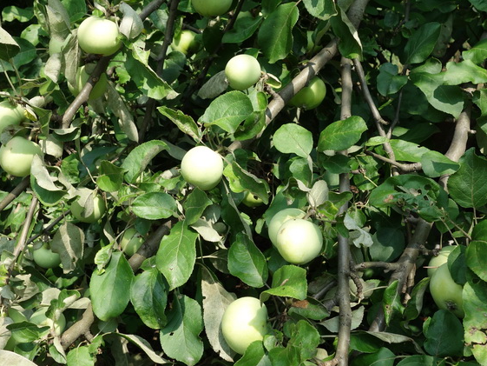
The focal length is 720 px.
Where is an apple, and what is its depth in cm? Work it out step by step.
Location: (244, 323)
Endpoints: (232, 349), (256, 298)
Size in pixels = √((256 - 232)² + (349 - 298)²) = 56 px
Actual size ≈ 5.6 cm
Distance = focal length × actual size / size in pixels = 720 × 5.6 / 56 = 72.0 cm
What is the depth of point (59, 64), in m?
0.804
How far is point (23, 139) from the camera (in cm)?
80.5
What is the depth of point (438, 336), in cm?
69.8
